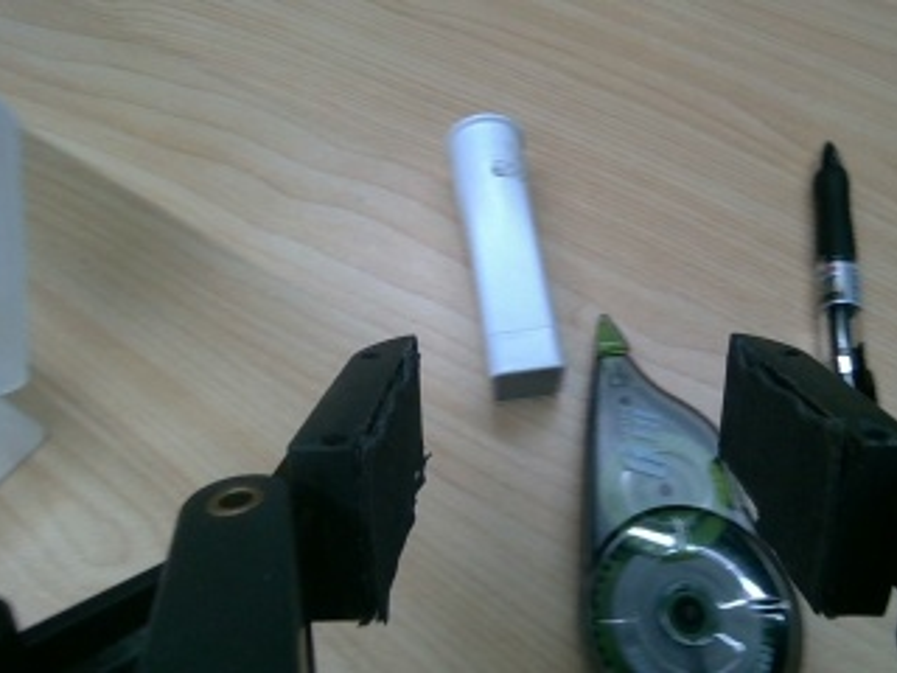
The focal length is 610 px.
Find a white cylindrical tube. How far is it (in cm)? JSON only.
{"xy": [522, 351], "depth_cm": 15.7}
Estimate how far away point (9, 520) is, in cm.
15.2
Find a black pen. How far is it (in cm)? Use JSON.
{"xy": [833, 186], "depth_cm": 20.5}
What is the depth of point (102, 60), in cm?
24.1
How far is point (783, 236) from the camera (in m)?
0.20
